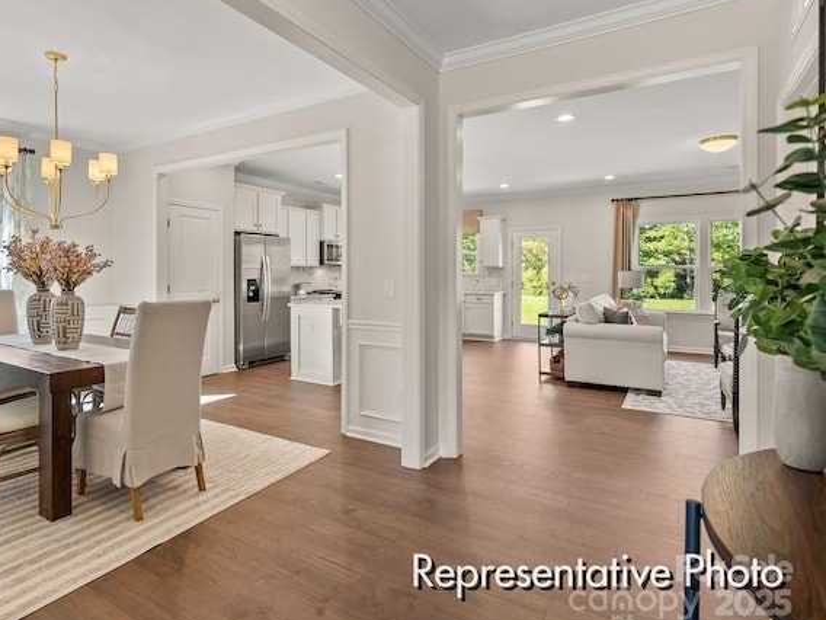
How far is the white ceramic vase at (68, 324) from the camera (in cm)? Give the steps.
Endpoints: (67, 291), (67, 350)
Actual size ≈ 37.4 cm
Apparent size = 350 - 291 = 59 px
Focal length ≈ 490 px
Distance = focal length · actual size / apparent size = 490 · 37.4 / 59 = 310.6 cm
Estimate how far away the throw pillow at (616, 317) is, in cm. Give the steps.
Endpoints: (603, 316), (632, 318)
Actual size ≈ 32.3 cm
Apparent size = √((632 - 603)² + (318 - 316)²) = 29 px
Distance = focal length · actual size / apparent size = 490 · 32.3 / 29 = 545.8 cm
